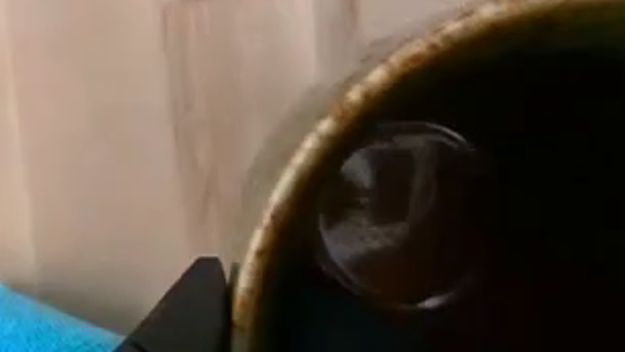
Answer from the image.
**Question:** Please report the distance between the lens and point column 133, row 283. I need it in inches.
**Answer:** 7.7 in

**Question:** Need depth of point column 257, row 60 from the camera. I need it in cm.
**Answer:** 19.1 cm

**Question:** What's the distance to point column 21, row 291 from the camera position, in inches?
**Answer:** 7.6 in

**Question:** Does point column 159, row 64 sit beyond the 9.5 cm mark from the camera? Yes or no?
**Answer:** yes

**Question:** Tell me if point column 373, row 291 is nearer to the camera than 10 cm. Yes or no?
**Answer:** no

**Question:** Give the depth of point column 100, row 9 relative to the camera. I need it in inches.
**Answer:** 7.3 in

